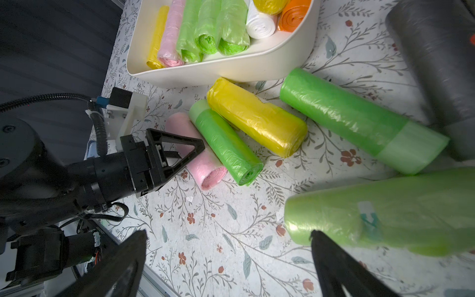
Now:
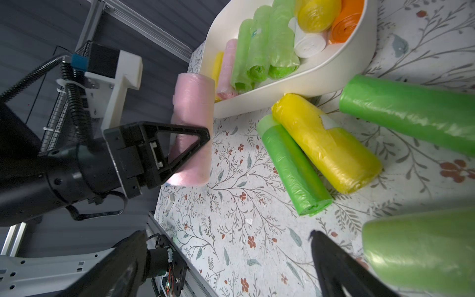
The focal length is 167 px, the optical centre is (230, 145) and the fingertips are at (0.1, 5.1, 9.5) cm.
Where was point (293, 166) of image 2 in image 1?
[228, 142]
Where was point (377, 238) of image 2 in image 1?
[295, 210]
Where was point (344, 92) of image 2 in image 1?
[285, 82]
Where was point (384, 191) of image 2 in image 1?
[303, 172]
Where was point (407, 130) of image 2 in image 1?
[325, 123]
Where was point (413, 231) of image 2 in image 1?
[319, 204]
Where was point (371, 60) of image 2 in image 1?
[309, 55]
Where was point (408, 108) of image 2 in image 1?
[329, 105]
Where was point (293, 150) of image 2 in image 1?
[227, 130]
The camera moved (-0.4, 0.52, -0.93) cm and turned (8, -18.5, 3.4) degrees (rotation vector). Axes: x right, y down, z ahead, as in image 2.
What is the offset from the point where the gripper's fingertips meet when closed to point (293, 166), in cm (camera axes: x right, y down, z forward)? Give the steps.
Same point in image 1: (228, 142)
Lens distortion: small
Without the rotation = (228, 142) rotated by (-8, 18.5, -3.4) degrees = (284, 165)
Disparity in x = 284 - 293 = -9 px, too small to triangulate
Depth ≈ 21.8 cm
Right of the camera ≈ 8.3 cm
Down from the camera ≈ 2.6 cm
Offset = (right, down, depth) - fingertips = (8.3, 2.6, 21.8) - (0.1, 5.1, 9.5) = (8.2, -2.5, 12.3) cm
Between the fingers? no
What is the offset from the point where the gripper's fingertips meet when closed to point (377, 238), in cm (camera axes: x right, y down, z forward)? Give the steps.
Same point in image 1: (295, 210)
Lens distortion: small, but non-square pixels can throw off triangulation
Depth ≈ 13.9 cm
Right of the camera ≈ 12.3 cm
Down from the camera ≈ 7.2 cm
Offset = (right, down, depth) - fingertips = (12.3, 7.2, 13.9) - (0.1, 5.1, 9.5) = (12.2, 2.1, 4.4) cm
Between the fingers? no
